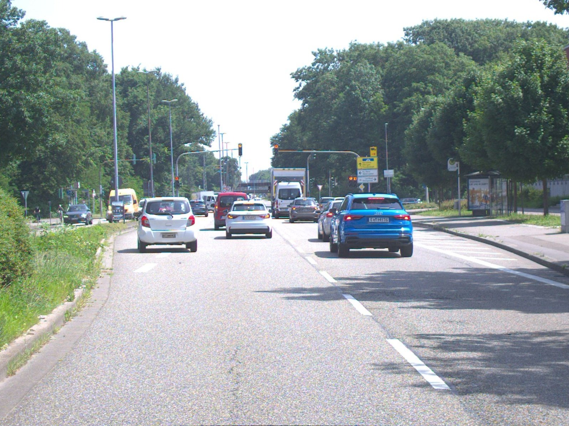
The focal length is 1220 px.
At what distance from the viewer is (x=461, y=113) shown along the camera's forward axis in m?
69.5

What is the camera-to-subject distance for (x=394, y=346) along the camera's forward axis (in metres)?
12.2

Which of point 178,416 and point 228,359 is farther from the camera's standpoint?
point 228,359

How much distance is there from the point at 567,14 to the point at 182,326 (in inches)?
548

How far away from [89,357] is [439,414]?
4.04 meters

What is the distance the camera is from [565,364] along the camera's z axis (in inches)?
435

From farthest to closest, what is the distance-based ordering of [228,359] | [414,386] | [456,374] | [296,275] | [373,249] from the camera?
[373,249] → [296,275] → [228,359] → [456,374] → [414,386]

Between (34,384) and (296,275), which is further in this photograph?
(296,275)

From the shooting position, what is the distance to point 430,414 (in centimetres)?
845

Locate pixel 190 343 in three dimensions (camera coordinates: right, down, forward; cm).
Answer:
(-97, 135, 1261)

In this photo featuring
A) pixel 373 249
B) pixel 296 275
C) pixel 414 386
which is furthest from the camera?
pixel 373 249

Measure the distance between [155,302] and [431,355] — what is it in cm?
630

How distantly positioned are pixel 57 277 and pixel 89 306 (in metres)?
1.53

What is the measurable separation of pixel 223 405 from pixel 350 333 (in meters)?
4.84

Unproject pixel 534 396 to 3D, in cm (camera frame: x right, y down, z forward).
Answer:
(190, 138, 927)

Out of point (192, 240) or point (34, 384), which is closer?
point (34, 384)

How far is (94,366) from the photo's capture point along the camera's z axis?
10.7m

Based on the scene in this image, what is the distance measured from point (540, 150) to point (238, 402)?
4603cm

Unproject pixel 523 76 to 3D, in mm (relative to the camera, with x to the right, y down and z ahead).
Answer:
(10647, -6054, 54437)

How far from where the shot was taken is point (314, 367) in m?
10.7

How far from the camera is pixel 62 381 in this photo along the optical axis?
9.78 meters

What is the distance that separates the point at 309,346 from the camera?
12.2 meters

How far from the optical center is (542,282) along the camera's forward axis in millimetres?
21561
